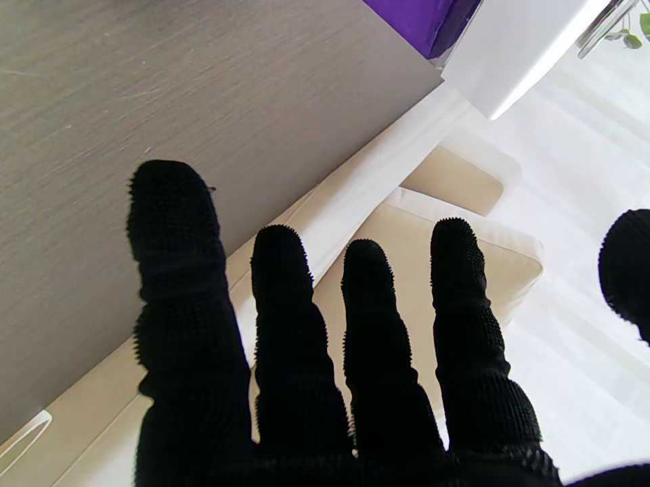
> How much greater is the camera distance to the spot at pixel [644, 176] than to the spot at pixel [566, 24]?
0.390 meters.
> How much greater is the camera distance to the spot at pixel [128, 396] than to the spot at pixel [57, 289]?
0.161 meters.
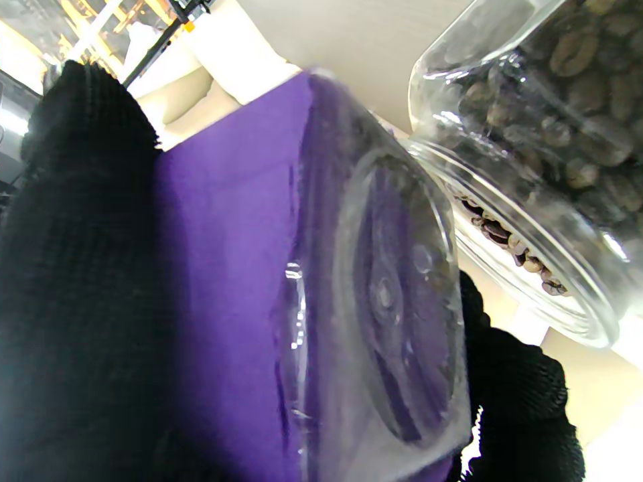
> How much greater is the camera distance to the spot at pixel [454, 148] than to the spot at pixel [616, 137]?
0.021 meters.
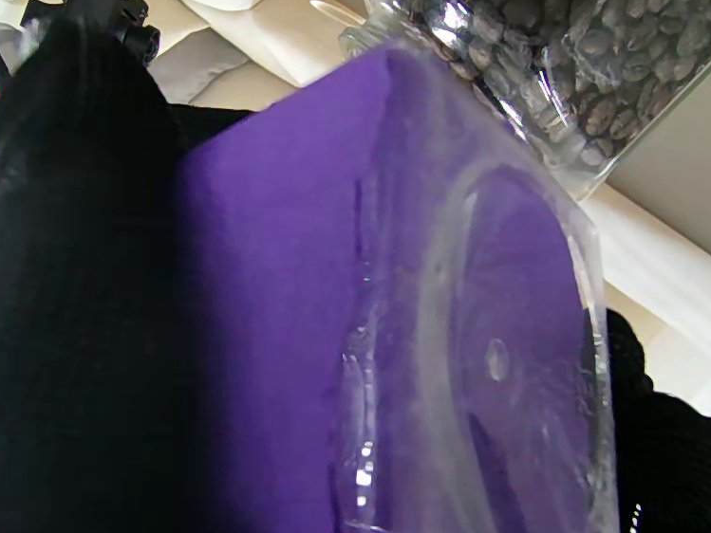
> How much greater is the camera distance to the spot at pixel [537, 33] than to the spot at pixel [643, 471]?
0.038 meters.
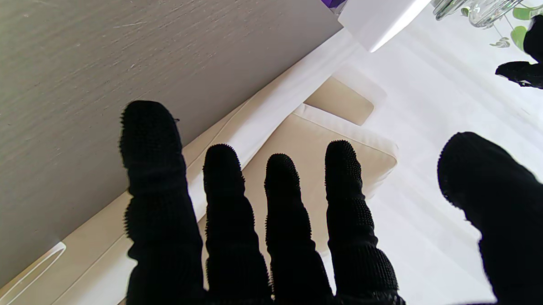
> How much greater is the camera distance to the spot at pixel [422, 45] than to the spot at pixel [121, 16]?
0.398 meters.
